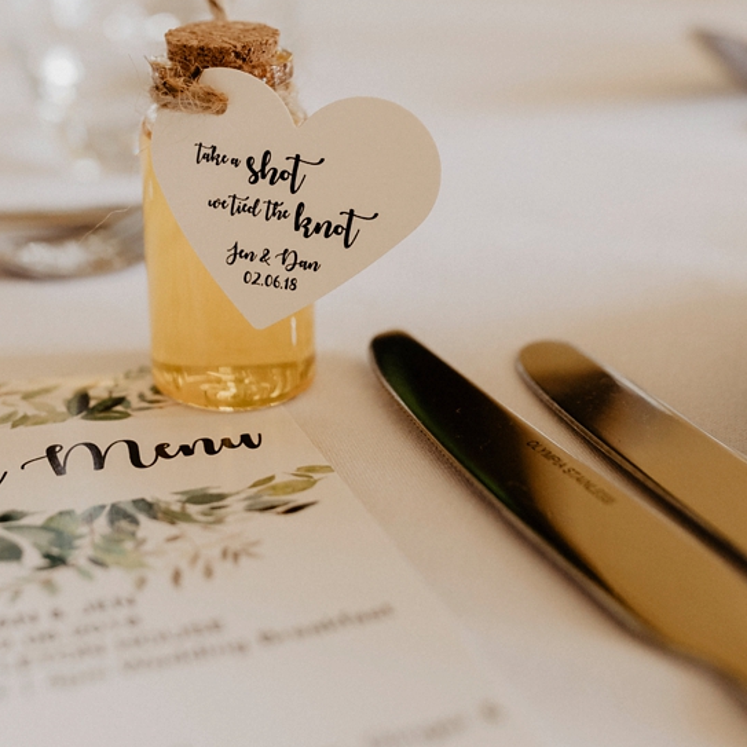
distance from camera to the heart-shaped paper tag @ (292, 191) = 319 mm
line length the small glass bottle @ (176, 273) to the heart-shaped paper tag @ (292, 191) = 29 mm
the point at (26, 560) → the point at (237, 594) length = 36 mm
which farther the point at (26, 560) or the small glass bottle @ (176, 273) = the small glass bottle @ (176, 273)
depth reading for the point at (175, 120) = 320 mm
